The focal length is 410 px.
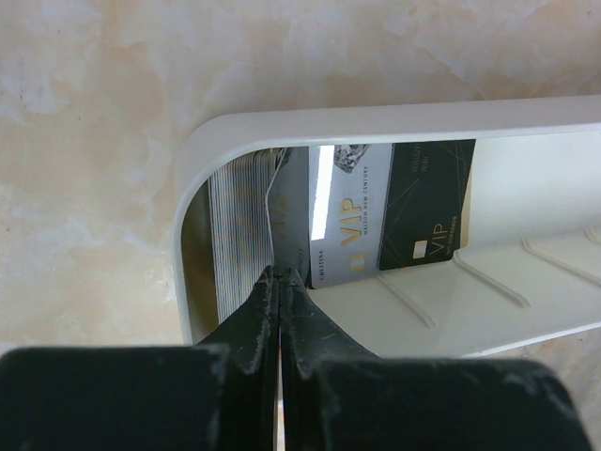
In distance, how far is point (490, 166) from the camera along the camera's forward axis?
24.1cm

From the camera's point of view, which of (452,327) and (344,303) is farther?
(344,303)

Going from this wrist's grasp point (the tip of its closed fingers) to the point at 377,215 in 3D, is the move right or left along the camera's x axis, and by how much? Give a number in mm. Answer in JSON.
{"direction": "right", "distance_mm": 49}

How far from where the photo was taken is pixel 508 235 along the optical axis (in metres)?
0.27

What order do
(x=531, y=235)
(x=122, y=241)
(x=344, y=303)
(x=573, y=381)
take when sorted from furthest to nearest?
1. (x=573, y=381)
2. (x=531, y=235)
3. (x=344, y=303)
4. (x=122, y=241)

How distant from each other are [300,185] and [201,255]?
0.07 meters

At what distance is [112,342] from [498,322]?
19.7cm

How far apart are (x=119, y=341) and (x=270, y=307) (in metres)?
0.15

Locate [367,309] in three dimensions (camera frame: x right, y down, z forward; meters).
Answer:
(0.034, 0.043, 0.211)

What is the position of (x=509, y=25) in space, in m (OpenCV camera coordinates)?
(0.109, -0.104, 0.216)

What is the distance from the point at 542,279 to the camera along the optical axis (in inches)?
9.20

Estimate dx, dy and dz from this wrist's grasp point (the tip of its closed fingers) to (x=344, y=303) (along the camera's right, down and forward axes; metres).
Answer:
(0.030, 0.022, 0.067)

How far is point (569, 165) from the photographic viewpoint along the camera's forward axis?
261 millimetres

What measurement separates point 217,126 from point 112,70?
0.05 metres

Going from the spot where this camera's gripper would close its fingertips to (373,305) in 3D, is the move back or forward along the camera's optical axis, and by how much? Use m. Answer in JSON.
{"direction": "forward", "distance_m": 0.064}

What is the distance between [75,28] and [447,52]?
0.17m

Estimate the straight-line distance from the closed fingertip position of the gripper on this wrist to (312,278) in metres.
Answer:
0.08

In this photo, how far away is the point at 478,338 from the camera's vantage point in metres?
0.19

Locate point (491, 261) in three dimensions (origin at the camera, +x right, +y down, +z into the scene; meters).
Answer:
(0.116, 0.022, 0.252)

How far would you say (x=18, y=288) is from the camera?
18.6 centimetres

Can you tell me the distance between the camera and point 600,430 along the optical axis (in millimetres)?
412

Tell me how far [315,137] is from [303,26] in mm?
89

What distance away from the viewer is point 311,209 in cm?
20.9

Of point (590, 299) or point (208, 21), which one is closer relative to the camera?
point (208, 21)

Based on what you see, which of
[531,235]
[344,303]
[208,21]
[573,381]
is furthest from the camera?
[573,381]

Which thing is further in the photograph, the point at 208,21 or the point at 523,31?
the point at 523,31

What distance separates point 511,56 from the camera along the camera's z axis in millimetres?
223
